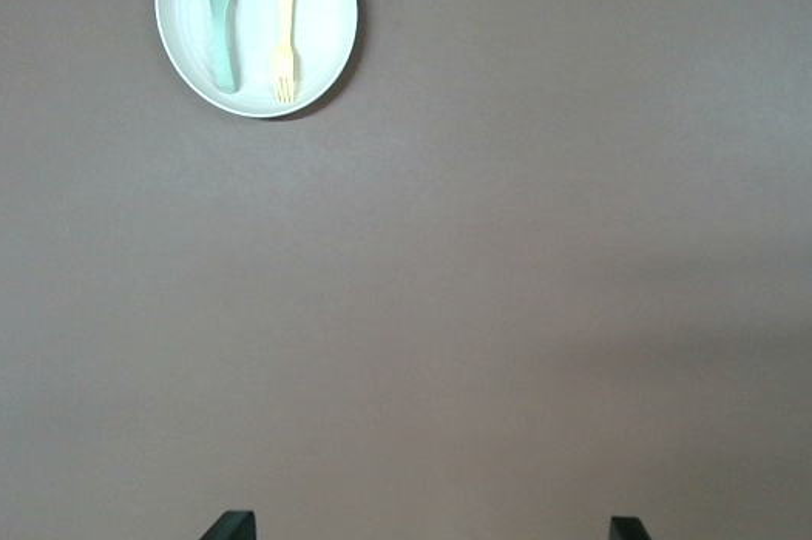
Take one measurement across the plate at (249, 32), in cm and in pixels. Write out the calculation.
Physical size ≈ 19.9 cm
Edge pixels: (159, 32), (355, 32)
Size in the image = 355 - 159 = 196 px
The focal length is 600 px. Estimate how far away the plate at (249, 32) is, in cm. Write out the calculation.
Distance from the camera = focal length * physical size / size in the image = 600 * 19.9 / 196 = 60.9 cm
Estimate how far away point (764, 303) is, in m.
0.646
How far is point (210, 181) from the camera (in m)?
0.635
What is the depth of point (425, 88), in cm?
61.0
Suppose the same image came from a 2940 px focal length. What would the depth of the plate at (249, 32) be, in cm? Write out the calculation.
Distance from the camera = focal length * physical size / size in the image = 2940 * 19.9 / 196 = 298.5 cm
